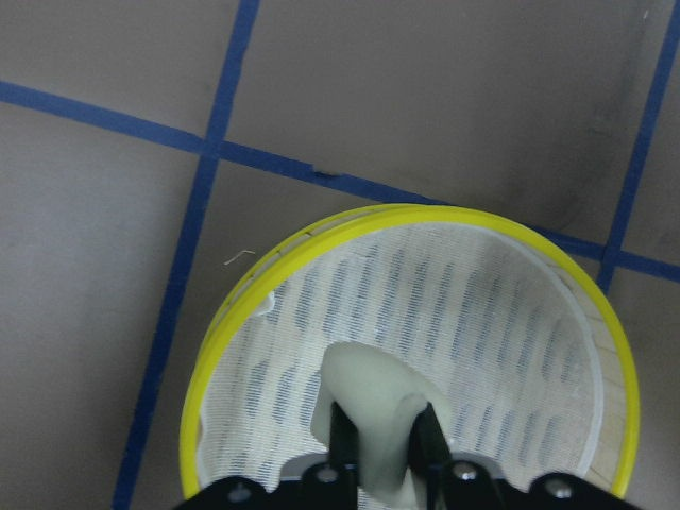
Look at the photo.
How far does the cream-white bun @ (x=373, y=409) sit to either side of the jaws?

3 mm to the left

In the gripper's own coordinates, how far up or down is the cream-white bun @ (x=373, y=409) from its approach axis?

15 mm up

